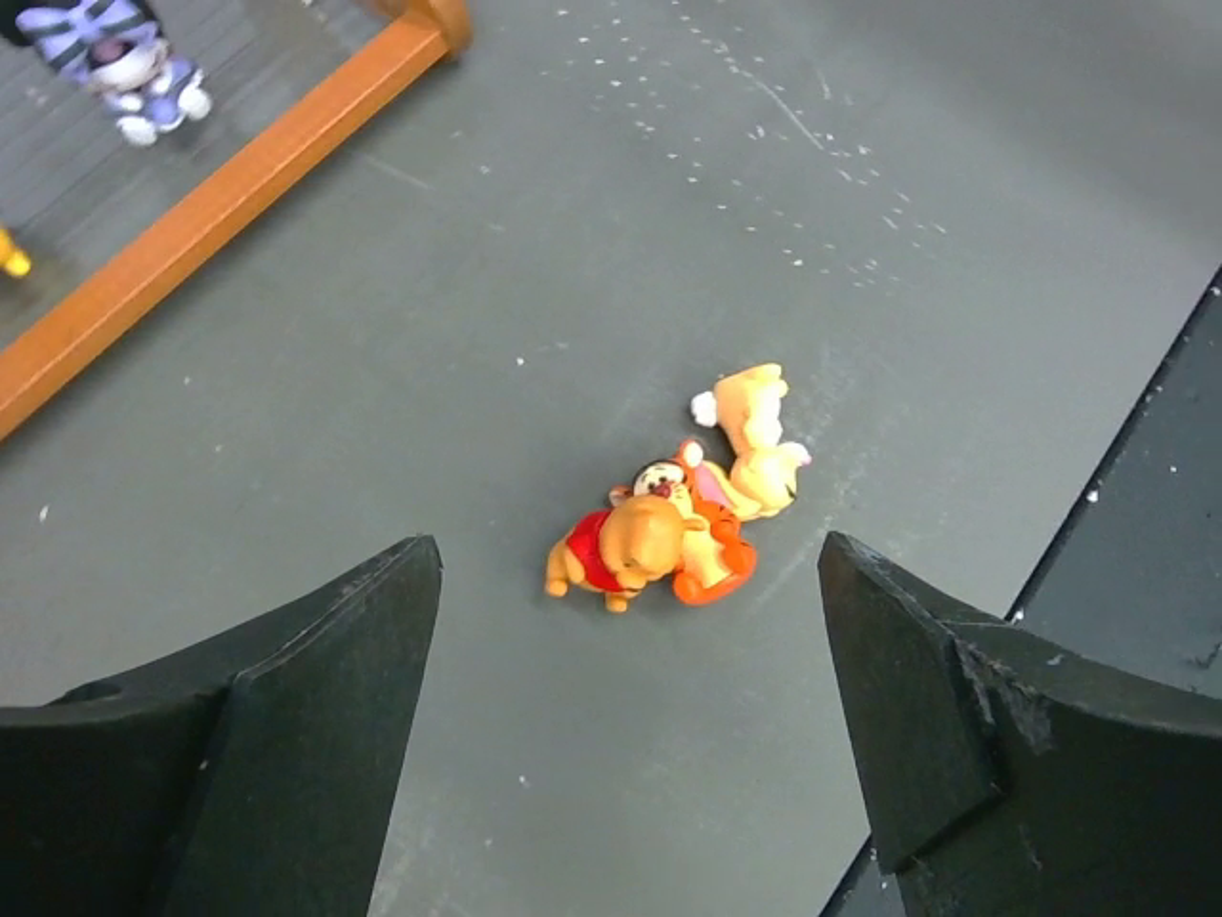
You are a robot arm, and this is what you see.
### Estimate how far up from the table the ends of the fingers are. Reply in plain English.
The tips are 10.8 centimeters up.

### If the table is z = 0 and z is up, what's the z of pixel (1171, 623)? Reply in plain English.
Its height is 0.0 centimeters.

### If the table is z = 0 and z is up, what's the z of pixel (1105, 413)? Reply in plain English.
It's 0.0 centimeters up.

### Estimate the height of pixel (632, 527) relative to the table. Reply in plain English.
It's 4.4 centimeters up.

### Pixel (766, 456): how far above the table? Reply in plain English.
It's 2.2 centimeters up.

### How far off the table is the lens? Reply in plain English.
It's 25.8 centimeters up.

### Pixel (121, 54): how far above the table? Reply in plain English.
Its height is 5.0 centimeters.

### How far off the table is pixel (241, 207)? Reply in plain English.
It's 2.5 centimeters up.

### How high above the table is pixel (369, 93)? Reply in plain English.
Its height is 2.5 centimeters.

